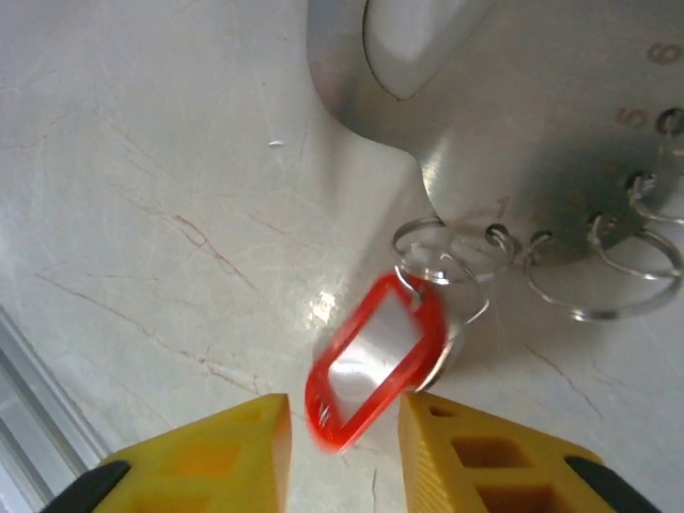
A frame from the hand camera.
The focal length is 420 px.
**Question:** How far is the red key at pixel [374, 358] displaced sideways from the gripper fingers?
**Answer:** right 0.7 centimetres

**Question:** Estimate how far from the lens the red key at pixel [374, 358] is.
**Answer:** around 9.6 centimetres

